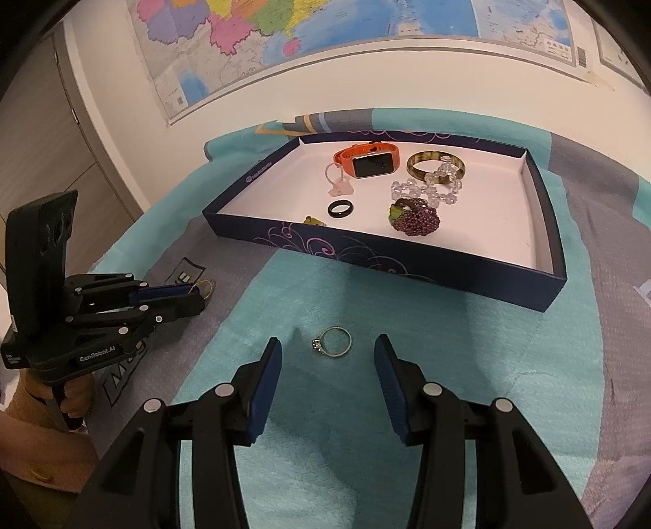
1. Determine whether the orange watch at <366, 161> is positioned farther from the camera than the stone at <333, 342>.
yes
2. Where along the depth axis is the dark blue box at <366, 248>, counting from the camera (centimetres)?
14.9
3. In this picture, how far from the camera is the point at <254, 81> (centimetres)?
34.0
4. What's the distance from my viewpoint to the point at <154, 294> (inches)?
6.4
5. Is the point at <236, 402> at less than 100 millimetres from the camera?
yes
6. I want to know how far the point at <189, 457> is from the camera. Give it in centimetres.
10.4
